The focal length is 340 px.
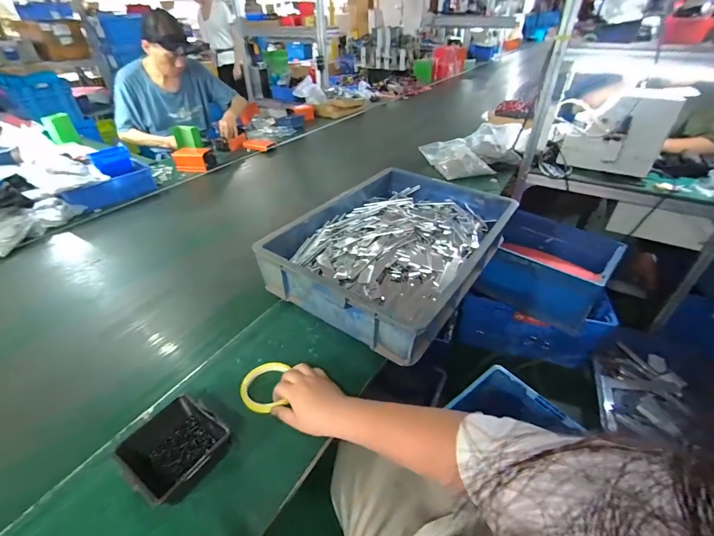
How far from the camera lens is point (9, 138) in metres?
1.581

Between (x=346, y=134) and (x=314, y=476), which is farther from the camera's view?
(x=346, y=134)

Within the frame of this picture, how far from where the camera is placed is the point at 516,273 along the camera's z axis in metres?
1.417

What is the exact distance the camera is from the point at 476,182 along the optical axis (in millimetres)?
1448

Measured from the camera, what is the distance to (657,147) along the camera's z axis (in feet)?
4.219

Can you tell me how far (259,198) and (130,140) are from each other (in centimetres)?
73.4

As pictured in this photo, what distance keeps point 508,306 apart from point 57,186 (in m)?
1.803

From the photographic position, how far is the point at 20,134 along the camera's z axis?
5.281ft

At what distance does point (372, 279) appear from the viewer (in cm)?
75.0

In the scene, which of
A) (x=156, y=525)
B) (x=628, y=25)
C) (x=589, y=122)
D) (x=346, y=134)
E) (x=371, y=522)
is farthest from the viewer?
(x=346, y=134)

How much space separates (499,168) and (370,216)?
0.952 m

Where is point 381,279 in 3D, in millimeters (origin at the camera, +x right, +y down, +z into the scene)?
(56, 27, 795)

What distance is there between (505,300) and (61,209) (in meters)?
1.729

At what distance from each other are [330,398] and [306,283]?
235 mm

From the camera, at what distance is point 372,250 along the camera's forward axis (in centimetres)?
81.5

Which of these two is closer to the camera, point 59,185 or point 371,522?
point 371,522

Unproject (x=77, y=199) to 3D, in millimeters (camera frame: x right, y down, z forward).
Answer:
(-927, -227, 1129)

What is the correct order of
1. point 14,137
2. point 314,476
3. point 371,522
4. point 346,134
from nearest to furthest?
point 371,522 < point 314,476 < point 14,137 < point 346,134

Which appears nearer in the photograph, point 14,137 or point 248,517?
point 248,517

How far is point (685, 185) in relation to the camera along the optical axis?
4.108 ft

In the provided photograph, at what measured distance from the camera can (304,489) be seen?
0.716 metres

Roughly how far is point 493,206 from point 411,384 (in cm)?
69.0

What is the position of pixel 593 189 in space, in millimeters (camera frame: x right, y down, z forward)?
(959, -318, 1383)
